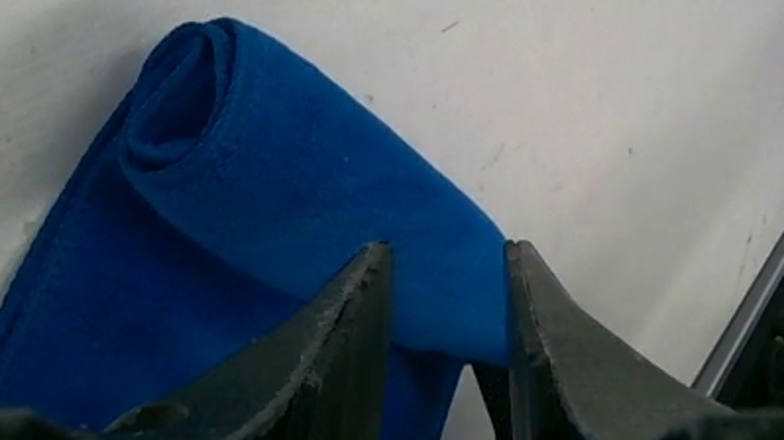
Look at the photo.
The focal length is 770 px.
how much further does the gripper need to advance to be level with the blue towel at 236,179 1.6 inches.
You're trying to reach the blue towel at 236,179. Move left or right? Left.
